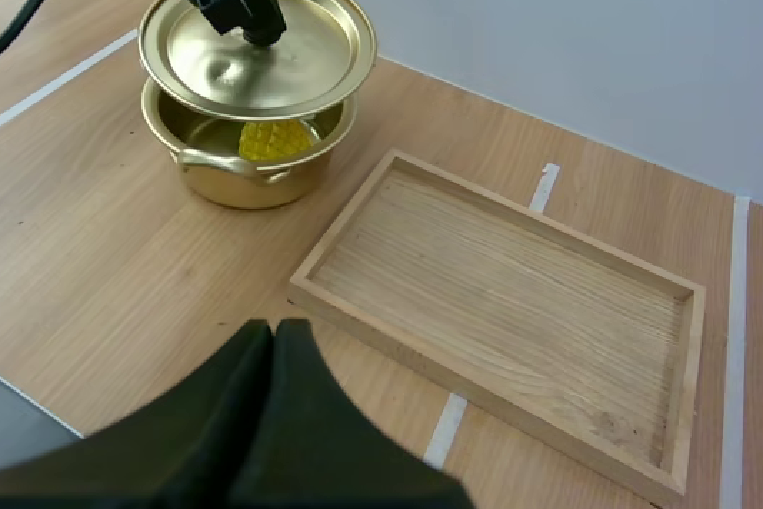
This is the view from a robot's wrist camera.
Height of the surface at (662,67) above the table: 93 mm
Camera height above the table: 345 mm
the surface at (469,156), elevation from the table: 0 mm
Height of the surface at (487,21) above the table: 79 mm
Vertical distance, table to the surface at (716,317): 0 mm
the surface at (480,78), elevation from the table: 18 mm
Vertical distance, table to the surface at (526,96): 18 mm
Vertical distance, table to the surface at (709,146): 37 mm
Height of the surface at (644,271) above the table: 21 mm
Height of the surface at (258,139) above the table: 51 mm
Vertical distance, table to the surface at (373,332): 18 mm
